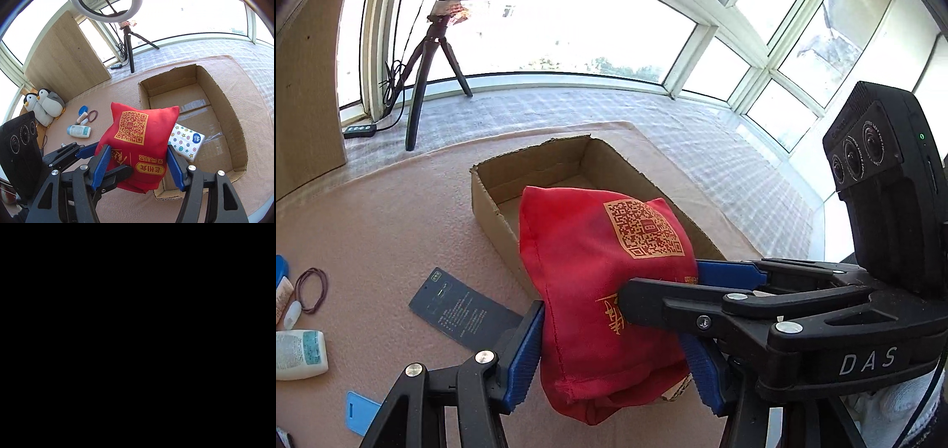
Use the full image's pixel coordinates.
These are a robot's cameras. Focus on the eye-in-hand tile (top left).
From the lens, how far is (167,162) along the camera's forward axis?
98 millimetres

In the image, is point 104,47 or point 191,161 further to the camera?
point 104,47

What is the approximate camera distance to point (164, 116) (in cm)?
10.6

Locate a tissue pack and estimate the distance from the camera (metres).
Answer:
(186,142), 0.174 metres

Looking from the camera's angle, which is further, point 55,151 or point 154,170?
point 55,151

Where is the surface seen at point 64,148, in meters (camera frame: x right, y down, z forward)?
(-0.121, 0.048, 0.141)

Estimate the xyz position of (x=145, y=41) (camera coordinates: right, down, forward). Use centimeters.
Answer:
(3.5, -33.8, 36.7)

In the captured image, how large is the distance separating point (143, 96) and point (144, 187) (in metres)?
0.198

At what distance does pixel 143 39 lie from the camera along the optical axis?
35.8 centimetres

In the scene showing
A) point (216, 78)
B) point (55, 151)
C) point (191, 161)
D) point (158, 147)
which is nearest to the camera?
point (158, 147)

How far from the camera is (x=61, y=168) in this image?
0.106 m

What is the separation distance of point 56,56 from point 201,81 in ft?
1.972

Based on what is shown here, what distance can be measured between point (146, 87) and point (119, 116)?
178 millimetres

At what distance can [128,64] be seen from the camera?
449 millimetres

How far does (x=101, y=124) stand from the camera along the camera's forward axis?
0.337m

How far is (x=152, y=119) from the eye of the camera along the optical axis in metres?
0.104

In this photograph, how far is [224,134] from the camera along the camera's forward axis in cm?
17.0

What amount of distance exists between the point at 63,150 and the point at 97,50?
0.543 m

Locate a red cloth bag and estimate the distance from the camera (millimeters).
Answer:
(137,146), 99 millimeters
